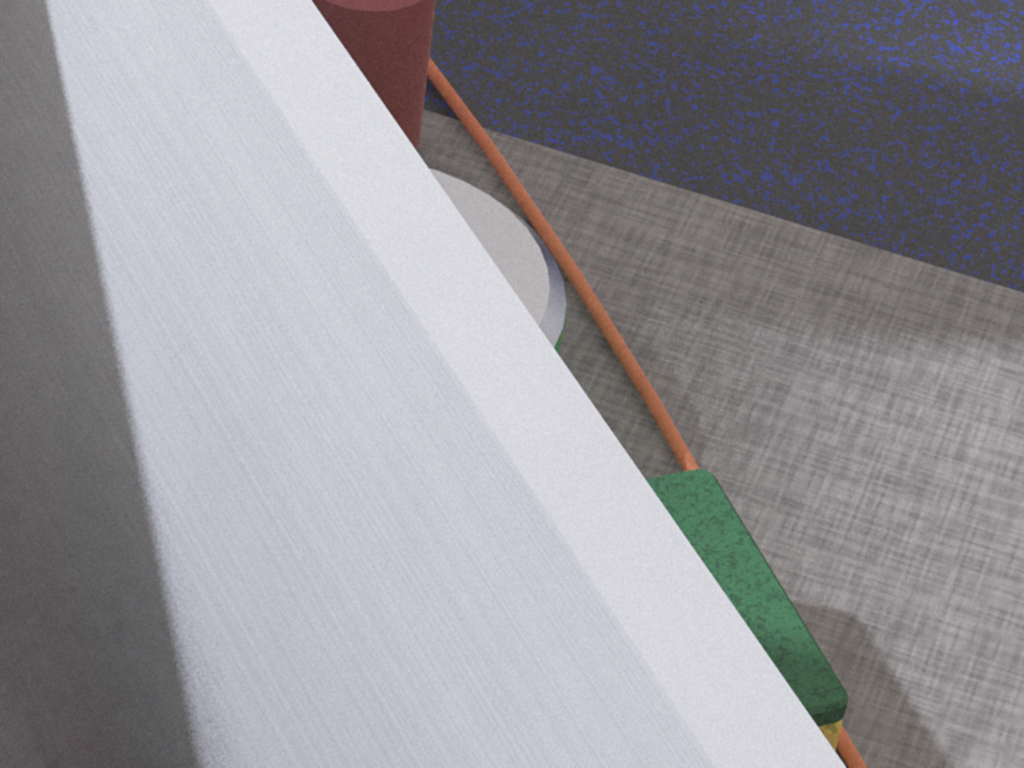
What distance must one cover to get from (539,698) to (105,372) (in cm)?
15.8

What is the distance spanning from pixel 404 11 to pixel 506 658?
36.6 cm

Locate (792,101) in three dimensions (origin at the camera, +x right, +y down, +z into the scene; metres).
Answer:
(0.069, -0.070, 0.831)

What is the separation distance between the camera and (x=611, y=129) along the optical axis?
0.814 m

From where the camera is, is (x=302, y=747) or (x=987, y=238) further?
(x=987, y=238)

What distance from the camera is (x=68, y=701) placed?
61.3 cm

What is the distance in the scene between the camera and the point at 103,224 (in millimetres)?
528

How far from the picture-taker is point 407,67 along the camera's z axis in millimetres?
774

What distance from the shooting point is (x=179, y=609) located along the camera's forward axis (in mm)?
537

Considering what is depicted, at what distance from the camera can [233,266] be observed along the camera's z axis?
476 millimetres

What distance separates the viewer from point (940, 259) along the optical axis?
0.791 m

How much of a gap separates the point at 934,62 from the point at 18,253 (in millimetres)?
338

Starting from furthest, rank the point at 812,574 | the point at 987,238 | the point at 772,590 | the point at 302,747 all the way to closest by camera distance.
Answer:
the point at 987,238 > the point at 812,574 > the point at 772,590 > the point at 302,747

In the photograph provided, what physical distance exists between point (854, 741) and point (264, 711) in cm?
19.6

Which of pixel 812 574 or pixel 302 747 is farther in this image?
pixel 812 574

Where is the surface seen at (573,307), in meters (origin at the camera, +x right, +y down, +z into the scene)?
(0.014, -0.017, 0.762)

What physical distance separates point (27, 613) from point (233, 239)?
17.3 cm

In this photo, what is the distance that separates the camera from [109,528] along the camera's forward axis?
0.564 metres

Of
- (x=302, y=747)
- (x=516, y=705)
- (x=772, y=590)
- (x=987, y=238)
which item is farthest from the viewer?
(x=987, y=238)

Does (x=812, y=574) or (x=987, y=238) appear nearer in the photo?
(x=812, y=574)

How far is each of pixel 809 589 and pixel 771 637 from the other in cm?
5.8

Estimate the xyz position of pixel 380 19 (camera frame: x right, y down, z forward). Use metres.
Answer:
(-0.030, -0.082, 0.760)

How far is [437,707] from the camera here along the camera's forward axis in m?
0.441
